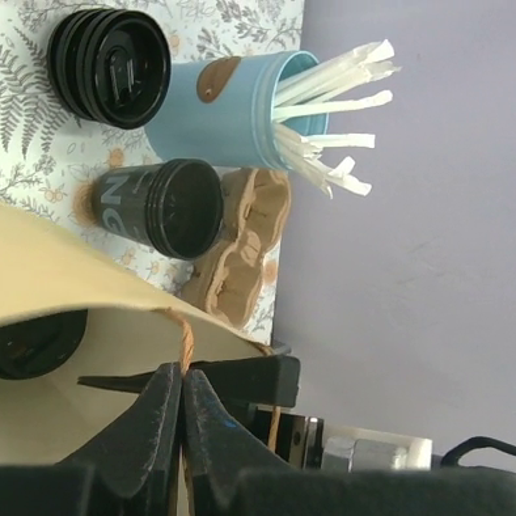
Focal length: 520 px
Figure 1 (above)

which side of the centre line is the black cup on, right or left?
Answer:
left
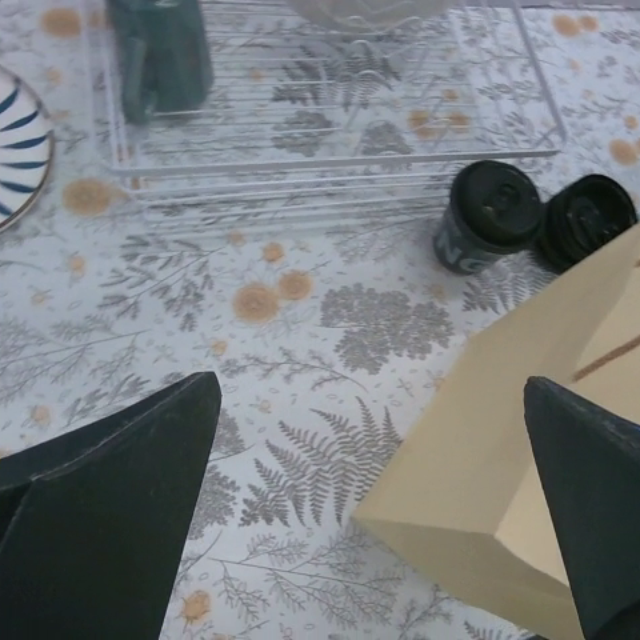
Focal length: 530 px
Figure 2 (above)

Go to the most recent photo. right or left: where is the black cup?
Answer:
right
